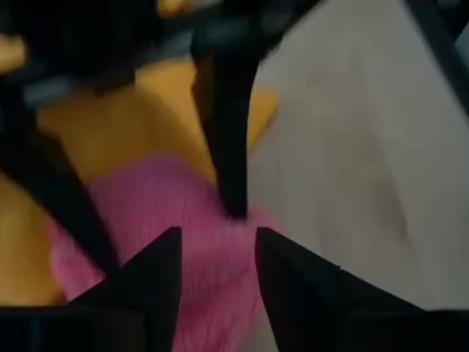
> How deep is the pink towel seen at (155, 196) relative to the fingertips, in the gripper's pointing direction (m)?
~0.06 meters
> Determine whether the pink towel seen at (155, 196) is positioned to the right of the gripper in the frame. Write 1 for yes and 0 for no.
0
